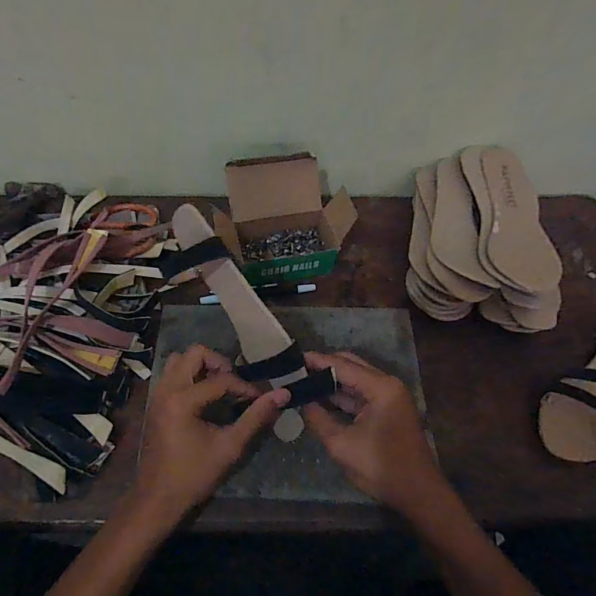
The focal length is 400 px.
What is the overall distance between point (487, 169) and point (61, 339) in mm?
562

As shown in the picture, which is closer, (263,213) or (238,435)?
(238,435)

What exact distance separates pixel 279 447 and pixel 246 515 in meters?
0.074

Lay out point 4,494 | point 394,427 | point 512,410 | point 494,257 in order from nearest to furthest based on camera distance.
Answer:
point 394,427 → point 4,494 → point 512,410 → point 494,257

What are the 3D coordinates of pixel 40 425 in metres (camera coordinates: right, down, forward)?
(-0.264, 0.131, 0.368)

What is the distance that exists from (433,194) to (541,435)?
12.43 inches

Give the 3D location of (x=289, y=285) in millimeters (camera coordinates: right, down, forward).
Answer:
(-14, -13, 516)

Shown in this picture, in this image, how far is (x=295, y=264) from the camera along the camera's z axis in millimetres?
513

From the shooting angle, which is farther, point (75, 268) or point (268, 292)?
point (268, 292)

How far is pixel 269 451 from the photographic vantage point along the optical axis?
37.9 cm

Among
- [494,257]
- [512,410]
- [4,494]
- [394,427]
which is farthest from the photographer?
[494,257]

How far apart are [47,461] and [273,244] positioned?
1.204 ft

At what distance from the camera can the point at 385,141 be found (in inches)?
24.12

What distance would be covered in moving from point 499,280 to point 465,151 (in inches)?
7.98

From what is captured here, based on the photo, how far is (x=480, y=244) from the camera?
51.8 centimetres

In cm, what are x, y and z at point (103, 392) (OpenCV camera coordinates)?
(-20.8, 10.1, 39.3)

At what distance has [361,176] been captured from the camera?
64.2cm

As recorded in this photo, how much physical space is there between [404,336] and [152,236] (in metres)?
0.334

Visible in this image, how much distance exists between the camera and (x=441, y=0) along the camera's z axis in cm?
51.7

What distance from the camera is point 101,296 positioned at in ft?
1.425

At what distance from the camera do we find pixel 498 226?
1.738 feet

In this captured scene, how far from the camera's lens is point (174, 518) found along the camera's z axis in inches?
10.79

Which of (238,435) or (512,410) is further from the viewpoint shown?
(512,410)
